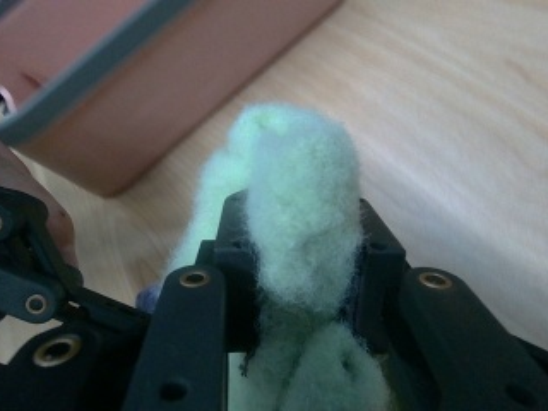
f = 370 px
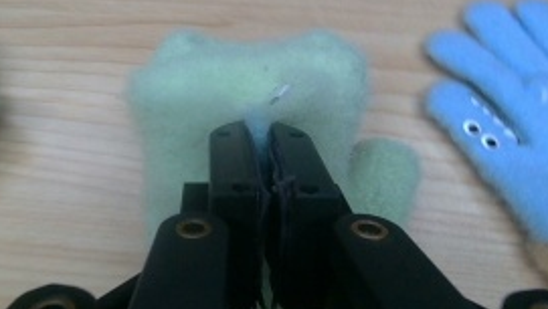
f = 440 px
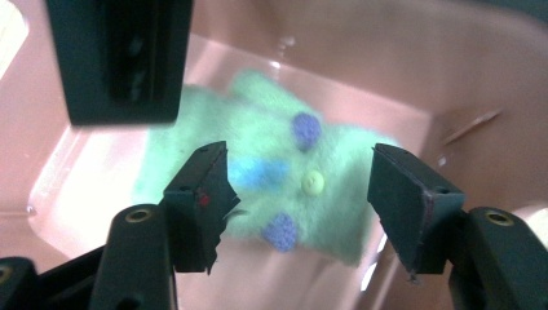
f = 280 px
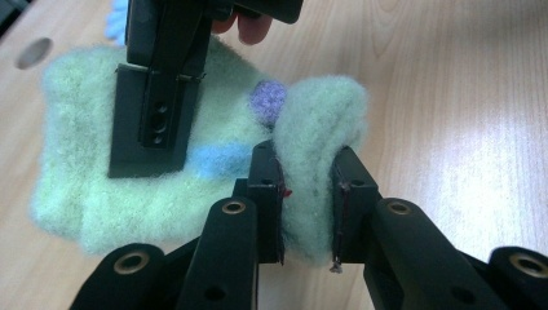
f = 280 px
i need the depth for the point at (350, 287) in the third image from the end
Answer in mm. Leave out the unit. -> 67
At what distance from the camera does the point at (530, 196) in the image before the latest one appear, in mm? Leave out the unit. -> 91
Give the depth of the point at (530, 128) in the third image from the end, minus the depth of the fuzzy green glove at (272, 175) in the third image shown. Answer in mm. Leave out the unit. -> 35
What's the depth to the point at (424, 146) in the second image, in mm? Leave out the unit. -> 164
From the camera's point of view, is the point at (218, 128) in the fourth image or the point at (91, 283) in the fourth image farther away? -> point at (218, 128) in the fourth image
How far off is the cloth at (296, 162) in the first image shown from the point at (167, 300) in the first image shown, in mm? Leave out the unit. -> 39
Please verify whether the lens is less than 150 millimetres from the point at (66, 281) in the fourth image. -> nope
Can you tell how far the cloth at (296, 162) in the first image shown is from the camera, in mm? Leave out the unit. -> 81
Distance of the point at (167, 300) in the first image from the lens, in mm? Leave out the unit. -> 65
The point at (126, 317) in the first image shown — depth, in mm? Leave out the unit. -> 87
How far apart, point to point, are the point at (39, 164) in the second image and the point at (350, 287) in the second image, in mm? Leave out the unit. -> 126
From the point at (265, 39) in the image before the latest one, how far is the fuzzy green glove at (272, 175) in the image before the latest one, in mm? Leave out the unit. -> 89
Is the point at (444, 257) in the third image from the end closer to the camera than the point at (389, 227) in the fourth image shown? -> nope
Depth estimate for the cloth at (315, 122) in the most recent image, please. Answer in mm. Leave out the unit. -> 87
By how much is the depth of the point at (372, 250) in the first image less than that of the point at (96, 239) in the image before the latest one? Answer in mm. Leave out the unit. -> 103
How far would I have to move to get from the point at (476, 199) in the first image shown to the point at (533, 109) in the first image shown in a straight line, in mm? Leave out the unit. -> 56
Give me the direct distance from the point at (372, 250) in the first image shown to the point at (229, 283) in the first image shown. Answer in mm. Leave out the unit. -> 31
